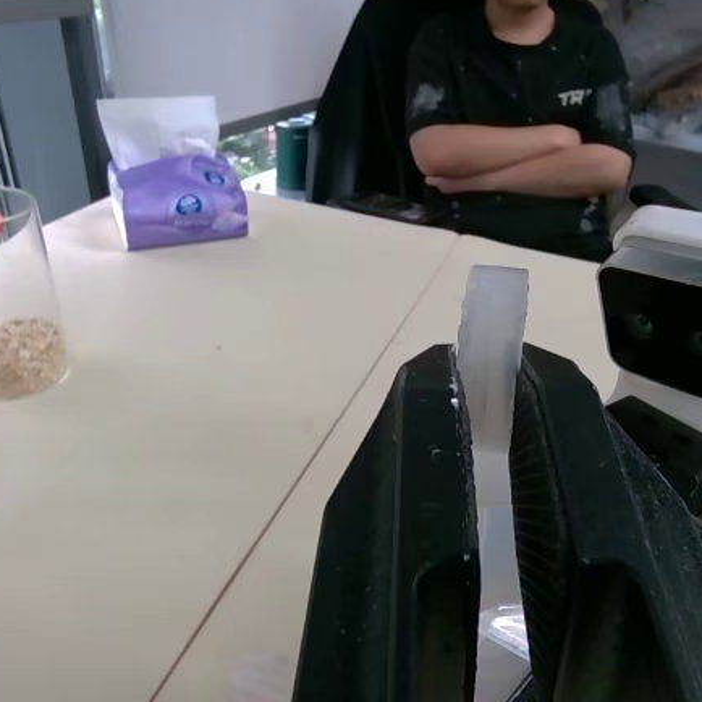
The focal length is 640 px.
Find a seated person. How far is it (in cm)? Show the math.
Position in the image: (523, 81)
Edges: (406, 93), (626, 93)
Size in pixels = 626 − 406 = 220 px
Physical size ≈ 38.7 cm
Depth = focal length × physical size ÷ size in pixels = 640 × 38.7 ÷ 220 = 112.6 cm
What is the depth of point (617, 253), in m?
0.175
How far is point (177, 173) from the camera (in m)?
0.581
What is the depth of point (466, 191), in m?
1.080
